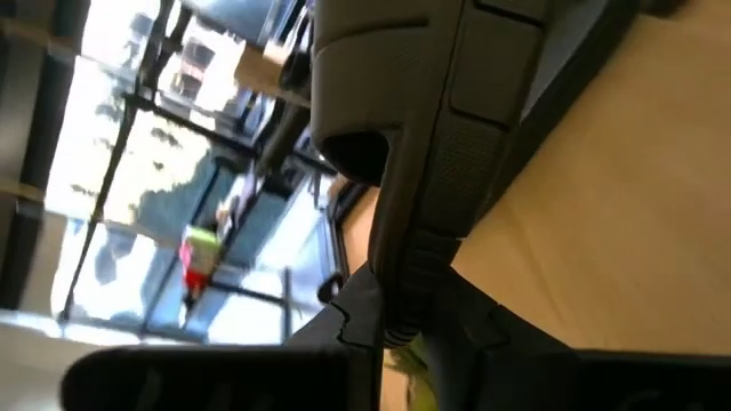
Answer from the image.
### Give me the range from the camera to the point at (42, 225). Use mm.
3368 millimeters

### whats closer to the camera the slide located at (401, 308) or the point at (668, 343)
The slide located at (401, 308)

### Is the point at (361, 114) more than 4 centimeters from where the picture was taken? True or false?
True

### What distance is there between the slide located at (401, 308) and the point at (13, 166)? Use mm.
4110 millimeters

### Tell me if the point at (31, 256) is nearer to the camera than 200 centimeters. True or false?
False

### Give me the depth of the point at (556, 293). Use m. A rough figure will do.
0.20 meters

